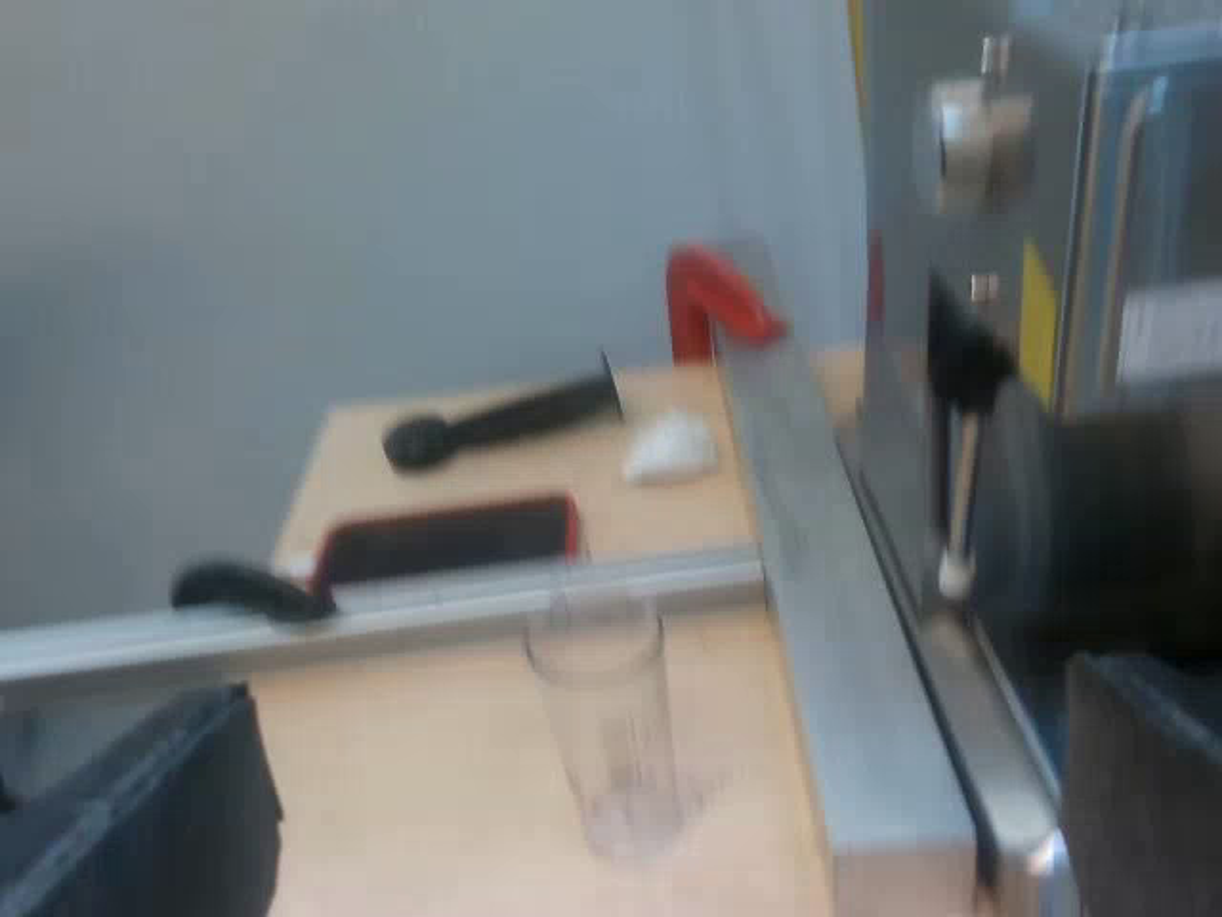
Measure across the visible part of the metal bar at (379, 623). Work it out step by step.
Actual size ~ 3.5 cm
Edges: (375, 585), (383, 650)
Apparent size = sqrt((383 - 375)**2 + (650 - 585)**2) = 65 px
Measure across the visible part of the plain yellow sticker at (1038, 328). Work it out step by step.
Actual size ~ 3.9 cm
Edges: (1038, 255), (1038, 396)
Apparent size = 396 - 255 = 141 px
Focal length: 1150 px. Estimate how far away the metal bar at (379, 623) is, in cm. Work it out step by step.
Distance = focal length * actual size / apparent size = 1150 * 3.5 / 65 = 61.9 cm
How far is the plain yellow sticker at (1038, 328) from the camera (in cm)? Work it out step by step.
Distance = focal length * actual size / apparent size = 1150 * 3.9 / 141 = 31.8 cm
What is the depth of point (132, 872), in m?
0.09
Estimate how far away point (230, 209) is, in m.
0.88
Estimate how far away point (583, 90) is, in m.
0.83
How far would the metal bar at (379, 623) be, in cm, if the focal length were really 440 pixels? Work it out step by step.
Distance = focal length * actual size / apparent size = 440 * 3.5 / 65 = 23.7 cm
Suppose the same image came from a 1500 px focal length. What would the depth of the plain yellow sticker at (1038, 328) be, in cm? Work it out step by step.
Distance = focal length * actual size / apparent size = 1500 * 3.9 / 141 = 41.5 cm
